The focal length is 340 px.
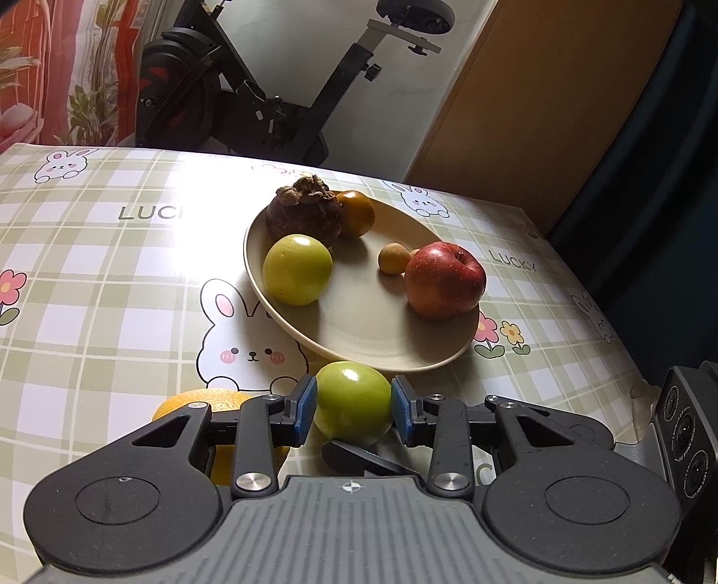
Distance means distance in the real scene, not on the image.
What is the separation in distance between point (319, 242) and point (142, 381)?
144 millimetres

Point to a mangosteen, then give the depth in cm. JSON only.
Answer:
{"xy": [304, 216], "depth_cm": 23.4}

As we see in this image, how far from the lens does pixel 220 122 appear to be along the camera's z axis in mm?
917

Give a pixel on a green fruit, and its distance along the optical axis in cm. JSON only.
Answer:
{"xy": [352, 402], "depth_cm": 14.8}

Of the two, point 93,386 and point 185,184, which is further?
point 185,184

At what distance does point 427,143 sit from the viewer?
0.565m

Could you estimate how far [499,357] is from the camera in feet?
0.911

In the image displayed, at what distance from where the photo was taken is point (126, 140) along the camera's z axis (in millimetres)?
808

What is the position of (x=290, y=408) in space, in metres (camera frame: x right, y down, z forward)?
(-0.021, 0.036, 0.111)

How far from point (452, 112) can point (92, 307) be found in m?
0.592

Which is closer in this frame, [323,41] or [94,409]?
[94,409]

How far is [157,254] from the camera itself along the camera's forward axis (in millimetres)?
224

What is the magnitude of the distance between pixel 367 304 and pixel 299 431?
0.165 metres

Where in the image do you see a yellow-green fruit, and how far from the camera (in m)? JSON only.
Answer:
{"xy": [297, 268], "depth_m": 0.208}

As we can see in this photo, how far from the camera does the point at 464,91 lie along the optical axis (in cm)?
47.5

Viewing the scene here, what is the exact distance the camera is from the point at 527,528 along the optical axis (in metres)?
0.042

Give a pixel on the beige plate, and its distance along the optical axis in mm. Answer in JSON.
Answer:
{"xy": [359, 333], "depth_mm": 240}

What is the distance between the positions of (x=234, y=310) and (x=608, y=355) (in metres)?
0.457

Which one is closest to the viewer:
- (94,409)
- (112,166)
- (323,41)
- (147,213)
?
(94,409)

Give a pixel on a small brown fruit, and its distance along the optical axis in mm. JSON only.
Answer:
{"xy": [394, 257], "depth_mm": 280}

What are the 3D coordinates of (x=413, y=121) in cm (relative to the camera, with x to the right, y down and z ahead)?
(23.0, -67.8, 110.5)

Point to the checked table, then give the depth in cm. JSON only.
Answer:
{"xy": [90, 270], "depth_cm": 19.2}

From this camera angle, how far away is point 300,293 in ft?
0.705
